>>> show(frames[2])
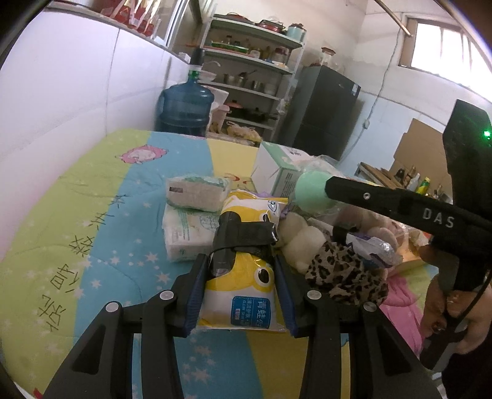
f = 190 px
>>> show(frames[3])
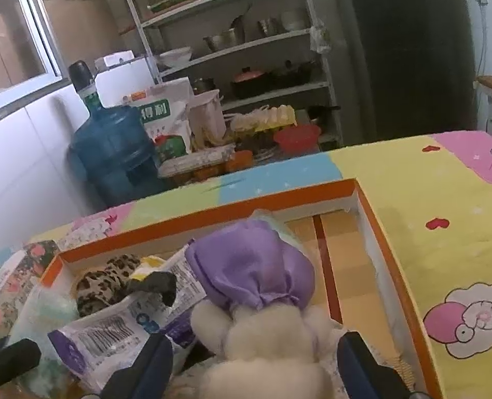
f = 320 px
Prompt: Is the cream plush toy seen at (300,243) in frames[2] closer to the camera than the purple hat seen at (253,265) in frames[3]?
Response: no

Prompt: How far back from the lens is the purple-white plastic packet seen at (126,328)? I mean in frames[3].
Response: 14.1cm

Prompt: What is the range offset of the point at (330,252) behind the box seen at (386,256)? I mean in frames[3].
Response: 4.9cm

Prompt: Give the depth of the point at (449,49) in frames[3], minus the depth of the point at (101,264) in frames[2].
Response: 130.0cm

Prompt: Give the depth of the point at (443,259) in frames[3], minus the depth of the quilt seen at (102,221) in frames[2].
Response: 2.4cm

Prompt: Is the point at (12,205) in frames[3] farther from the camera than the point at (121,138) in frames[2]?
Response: yes

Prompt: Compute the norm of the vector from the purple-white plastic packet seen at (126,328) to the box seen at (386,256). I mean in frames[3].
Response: 14.7cm

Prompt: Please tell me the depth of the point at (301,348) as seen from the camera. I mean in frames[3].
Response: 10.3cm

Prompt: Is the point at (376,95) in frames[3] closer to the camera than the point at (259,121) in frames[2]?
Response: yes

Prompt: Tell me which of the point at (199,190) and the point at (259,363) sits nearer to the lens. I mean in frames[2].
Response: the point at (259,363)

